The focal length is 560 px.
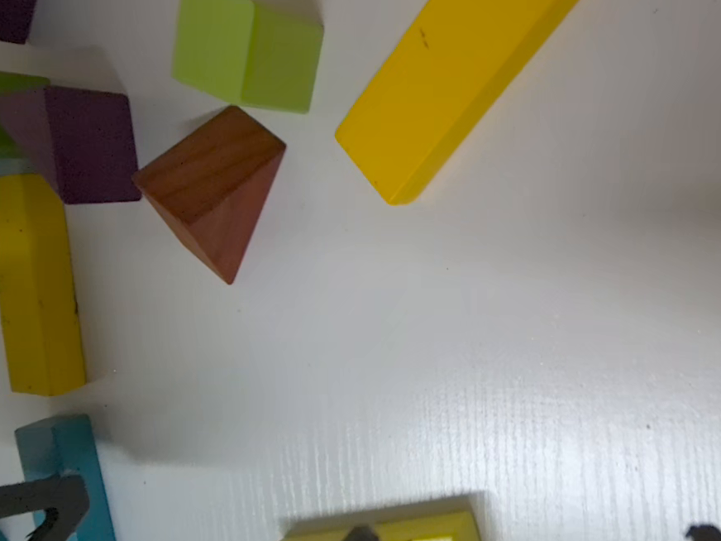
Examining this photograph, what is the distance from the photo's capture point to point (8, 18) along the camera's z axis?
284mm

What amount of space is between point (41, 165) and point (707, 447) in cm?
25.1

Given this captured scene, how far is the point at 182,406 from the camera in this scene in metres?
0.268

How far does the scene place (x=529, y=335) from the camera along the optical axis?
6.74 inches

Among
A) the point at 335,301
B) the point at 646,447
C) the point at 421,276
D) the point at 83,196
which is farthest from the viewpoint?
the point at 83,196

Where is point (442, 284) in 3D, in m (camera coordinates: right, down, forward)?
(0.029, 0.004, 0.187)

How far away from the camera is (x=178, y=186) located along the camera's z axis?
0.212 m

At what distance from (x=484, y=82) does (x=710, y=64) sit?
0.207ft

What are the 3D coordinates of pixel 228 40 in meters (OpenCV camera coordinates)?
(-0.037, -0.066, 0.186)

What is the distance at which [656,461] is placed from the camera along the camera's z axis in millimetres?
153

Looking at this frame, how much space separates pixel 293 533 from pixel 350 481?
0.123 ft

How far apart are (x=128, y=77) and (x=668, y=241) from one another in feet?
0.726

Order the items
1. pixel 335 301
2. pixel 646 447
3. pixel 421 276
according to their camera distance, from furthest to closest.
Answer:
1. pixel 335 301
2. pixel 421 276
3. pixel 646 447

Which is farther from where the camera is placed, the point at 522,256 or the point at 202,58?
the point at 202,58

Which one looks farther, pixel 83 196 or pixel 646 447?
pixel 83 196

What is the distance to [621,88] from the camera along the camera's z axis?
0.144m

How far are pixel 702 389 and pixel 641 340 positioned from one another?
0.071 ft

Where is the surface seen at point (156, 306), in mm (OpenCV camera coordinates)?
(-79, 13, 269)

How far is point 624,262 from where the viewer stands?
150 millimetres

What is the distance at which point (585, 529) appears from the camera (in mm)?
170

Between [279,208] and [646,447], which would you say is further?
[279,208]

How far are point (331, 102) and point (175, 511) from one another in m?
0.182

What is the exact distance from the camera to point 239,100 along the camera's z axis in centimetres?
18.8
